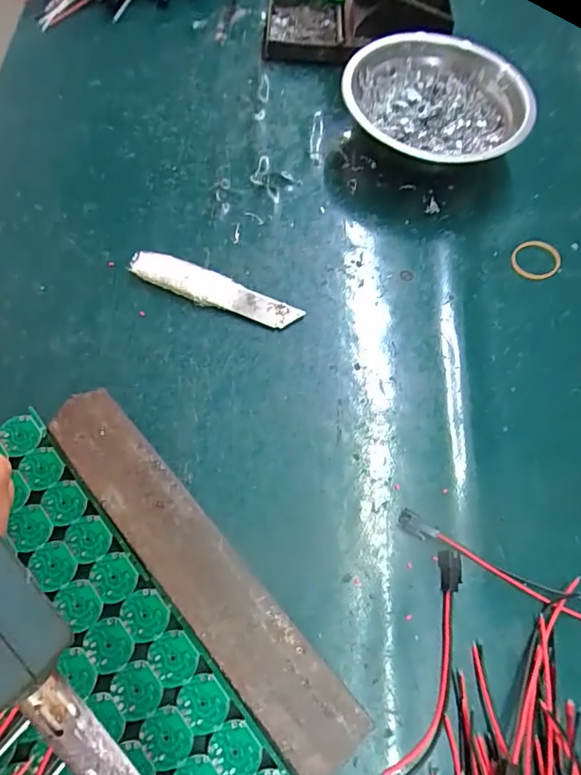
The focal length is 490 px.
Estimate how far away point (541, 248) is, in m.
0.315
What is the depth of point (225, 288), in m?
0.290
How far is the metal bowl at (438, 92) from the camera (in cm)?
34.6
